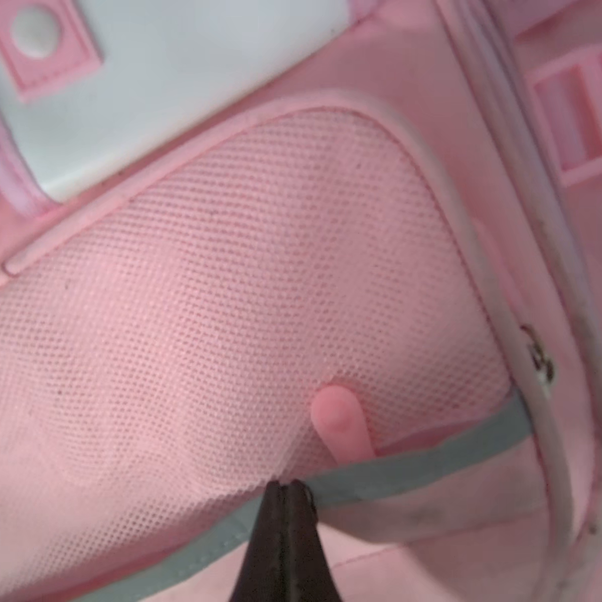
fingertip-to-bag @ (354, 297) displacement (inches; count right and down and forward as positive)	+1, -2, +1
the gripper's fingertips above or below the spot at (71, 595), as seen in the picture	above
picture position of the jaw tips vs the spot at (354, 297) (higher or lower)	lower
